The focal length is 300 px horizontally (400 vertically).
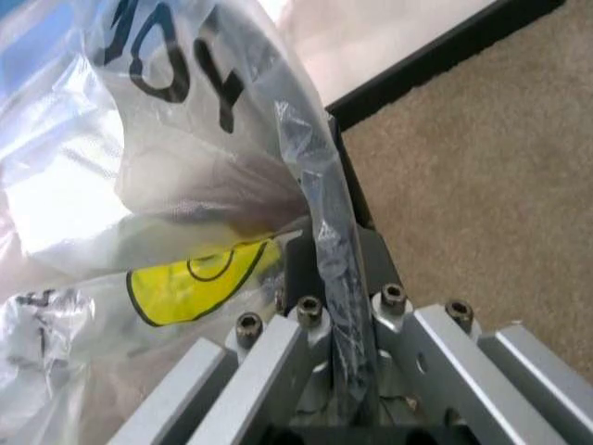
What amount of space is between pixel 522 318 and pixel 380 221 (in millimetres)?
182

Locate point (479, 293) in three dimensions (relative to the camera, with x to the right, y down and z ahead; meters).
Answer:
(0.209, 0.057, 0.337)

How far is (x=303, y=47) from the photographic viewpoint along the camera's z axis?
0.398 meters

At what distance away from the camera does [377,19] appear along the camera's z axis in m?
0.381

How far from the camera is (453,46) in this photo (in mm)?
415

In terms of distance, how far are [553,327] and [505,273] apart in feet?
0.182

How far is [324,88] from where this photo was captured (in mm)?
436

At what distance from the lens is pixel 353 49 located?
1.329ft

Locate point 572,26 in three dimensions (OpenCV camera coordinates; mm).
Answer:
(372, -200, 399)

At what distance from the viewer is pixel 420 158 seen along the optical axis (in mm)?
430

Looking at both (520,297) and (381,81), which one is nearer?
(520,297)

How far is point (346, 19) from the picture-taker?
0.379m

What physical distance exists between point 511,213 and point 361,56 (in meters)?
0.239

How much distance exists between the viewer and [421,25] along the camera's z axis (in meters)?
0.392

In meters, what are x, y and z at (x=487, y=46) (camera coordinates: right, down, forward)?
(0.276, -0.191, 0.424)

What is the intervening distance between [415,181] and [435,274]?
108 mm

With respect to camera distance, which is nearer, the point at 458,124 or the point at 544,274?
the point at 544,274

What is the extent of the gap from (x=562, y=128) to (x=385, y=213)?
219mm

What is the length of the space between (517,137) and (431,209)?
0.124 m

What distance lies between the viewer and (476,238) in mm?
358

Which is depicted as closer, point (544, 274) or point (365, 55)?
point (544, 274)
